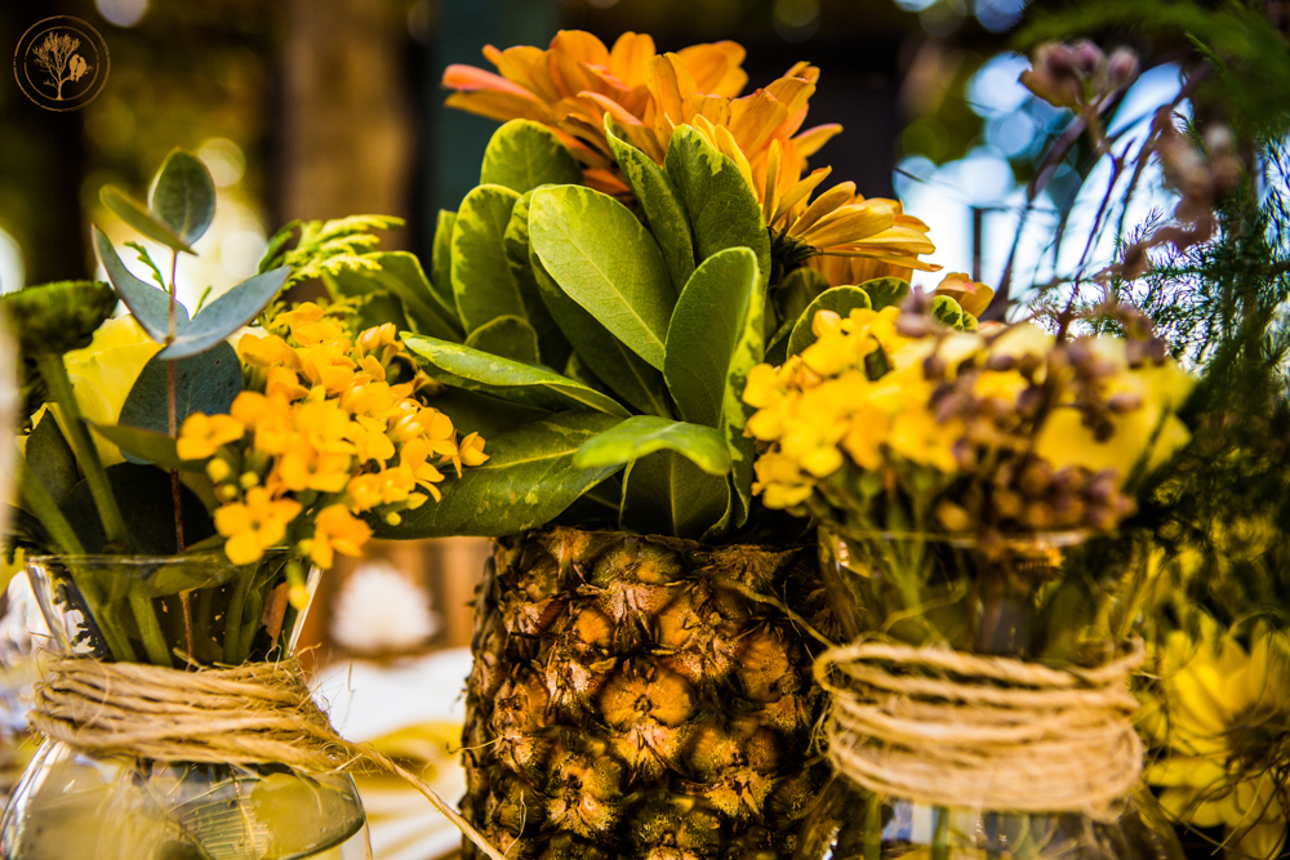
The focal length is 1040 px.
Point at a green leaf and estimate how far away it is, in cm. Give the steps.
Location: (511, 481)
Edges: (377, 535), (617, 422)
Span in the image = sqrt((617 - 377)^2 + (535 - 422)^2) = 265 px
Actual span ≈ 7.8 cm
Depth = focal length * actual span / span in the image = 1040 * 7.8 / 265 = 30.6 cm
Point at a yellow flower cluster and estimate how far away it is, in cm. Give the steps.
Location: (961, 410)
Edges: (744, 399), (1186, 430)
Span in the image = sqrt((1186 - 744)^2 + (430 - 399)^2) = 443 px
Actual span ≈ 9.8 cm
Depth = focal length * actual span / span in the image = 1040 * 9.8 / 443 = 23.0 cm
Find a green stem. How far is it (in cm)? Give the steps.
Location: (83, 448)
Edges: (47, 352), (124, 546)
Span in the image = sqrt((124 - 47)^2 + (546 - 352)^2) = 209 px
Actual span ≈ 5.4 cm
Depth = focal length * actual span / span in the image = 1040 * 5.4 / 209 = 26.9 cm
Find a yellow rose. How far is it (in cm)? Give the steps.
Location: (109, 374)
Edges: (103, 464), (123, 316)
Span in the image = sqrt((123 - 103)^2 + (464 - 316)^2) = 149 px
Actual span ≈ 4.3 cm
Depth = focal length * actual span / span in the image = 1040 * 4.3 / 149 = 30.0 cm
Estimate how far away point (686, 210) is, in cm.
31.0
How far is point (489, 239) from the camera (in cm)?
33.7
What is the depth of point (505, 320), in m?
0.336
